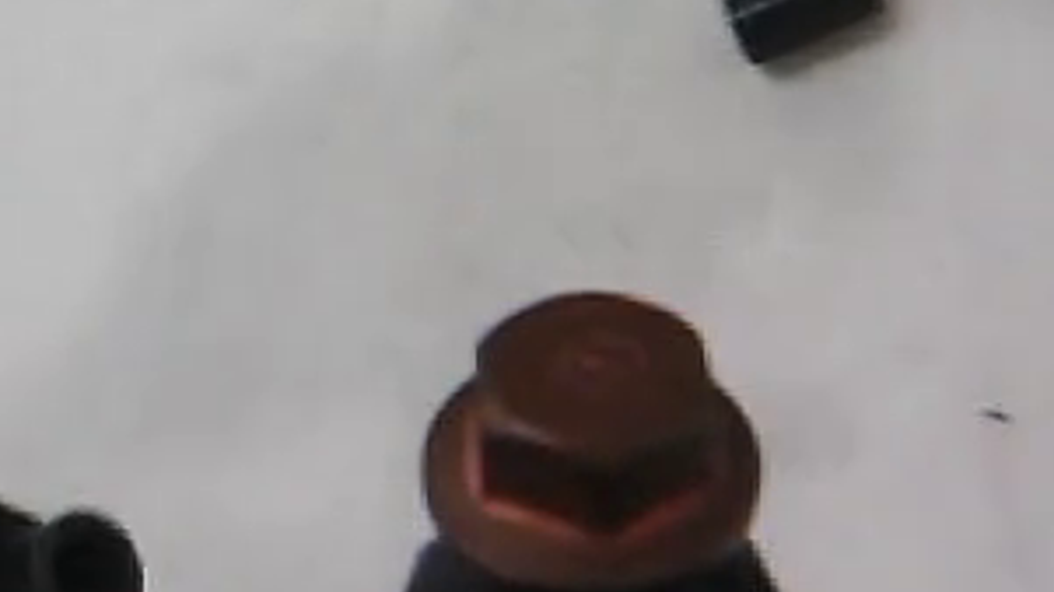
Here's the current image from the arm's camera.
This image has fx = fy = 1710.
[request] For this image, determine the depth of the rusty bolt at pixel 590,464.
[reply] 90 millimetres.
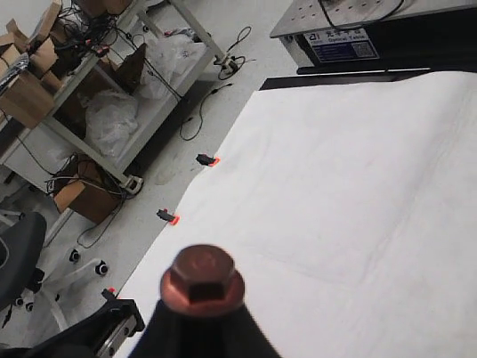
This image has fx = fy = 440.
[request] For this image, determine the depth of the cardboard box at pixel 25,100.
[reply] 2201 millimetres.
